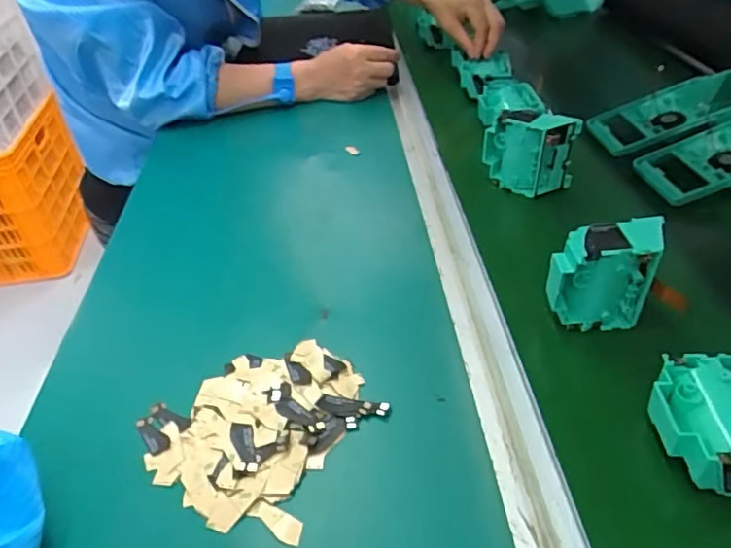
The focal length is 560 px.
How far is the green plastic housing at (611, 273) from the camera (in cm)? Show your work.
Edges: (547, 274), (656, 273)
Actual span ~ 7.8 cm
Apparent span = sqrt((656 - 547)**2 + (274 - 273)**2) = 109 px
Depth = focal length * actual span / apparent span = 560 * 7.8 / 109 = 40.1 cm
